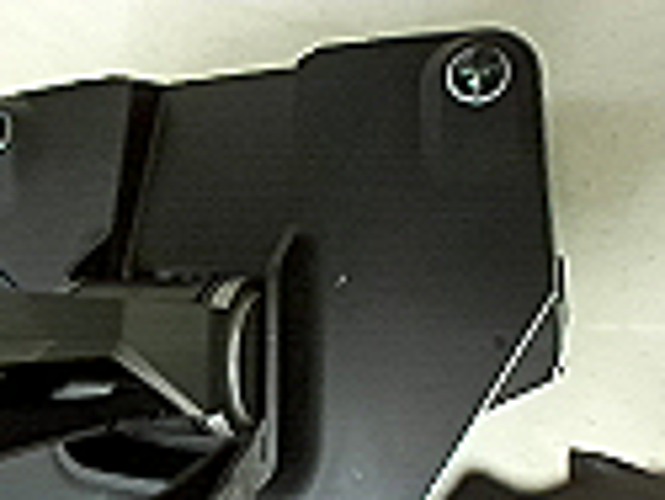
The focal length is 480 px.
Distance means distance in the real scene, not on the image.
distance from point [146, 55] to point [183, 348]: 0.714m
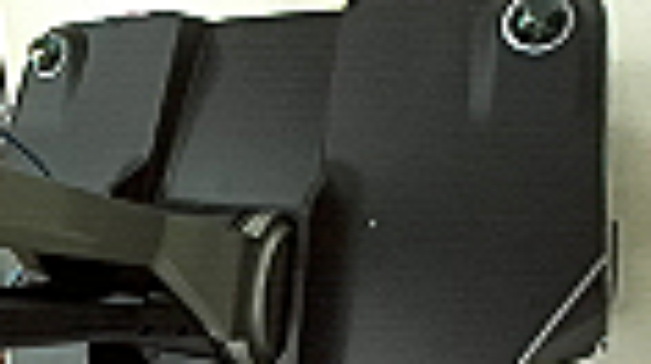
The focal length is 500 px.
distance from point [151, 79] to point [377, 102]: 0.256m
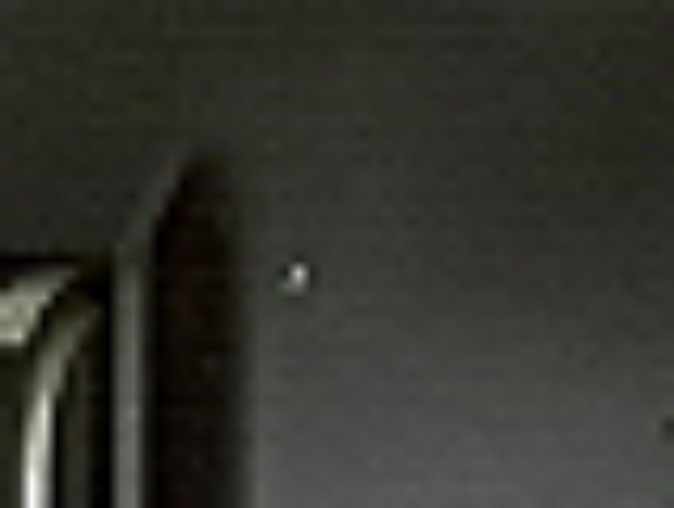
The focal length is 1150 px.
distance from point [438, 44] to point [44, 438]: 0.199m
